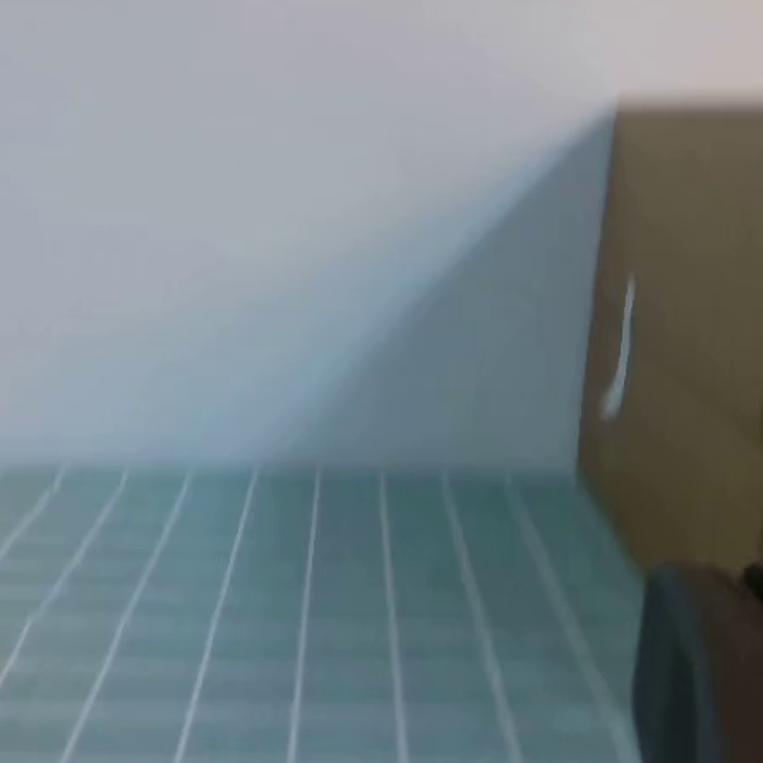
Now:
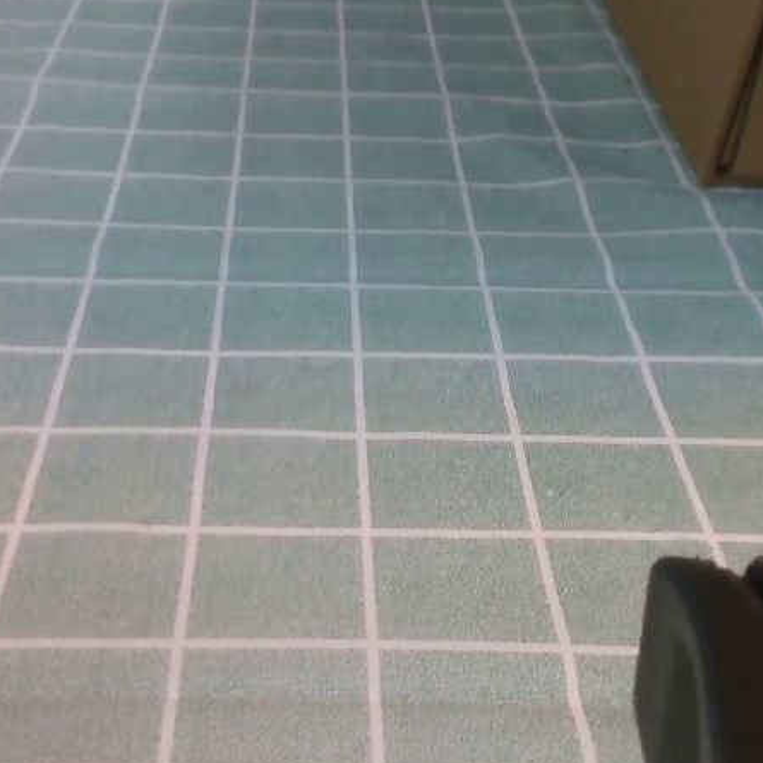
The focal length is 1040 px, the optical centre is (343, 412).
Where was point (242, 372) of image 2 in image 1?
out of view
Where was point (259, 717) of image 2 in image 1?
out of view
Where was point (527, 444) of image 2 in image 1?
out of view
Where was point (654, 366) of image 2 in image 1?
out of view
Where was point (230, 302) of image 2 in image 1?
out of view
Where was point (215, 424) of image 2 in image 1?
out of view
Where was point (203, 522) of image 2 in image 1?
out of view
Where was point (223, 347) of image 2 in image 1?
out of view
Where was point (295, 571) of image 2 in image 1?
out of view
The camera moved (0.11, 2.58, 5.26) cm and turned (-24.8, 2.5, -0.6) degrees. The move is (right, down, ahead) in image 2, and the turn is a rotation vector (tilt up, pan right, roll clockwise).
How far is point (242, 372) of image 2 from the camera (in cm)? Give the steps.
Same point in image 1: out of view, so can't triangulate
Depth ~ 32.3 cm
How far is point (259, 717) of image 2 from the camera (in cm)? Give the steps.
Same point in image 1: out of view, so can't triangulate
Depth ~ 23.0 cm
